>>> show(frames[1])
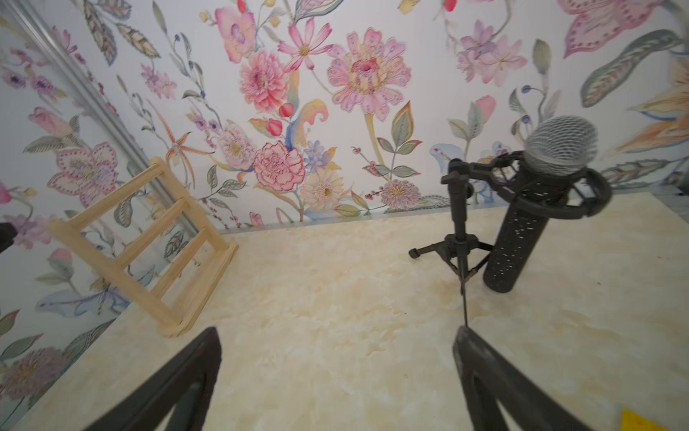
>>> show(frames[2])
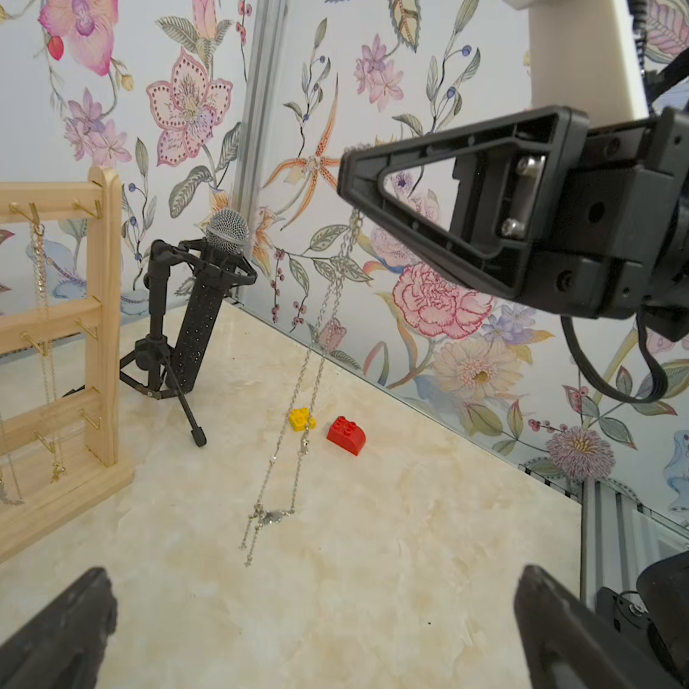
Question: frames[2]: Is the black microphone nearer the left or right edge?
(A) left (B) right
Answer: (A)

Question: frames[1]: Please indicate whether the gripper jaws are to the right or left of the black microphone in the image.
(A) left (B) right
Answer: (A)

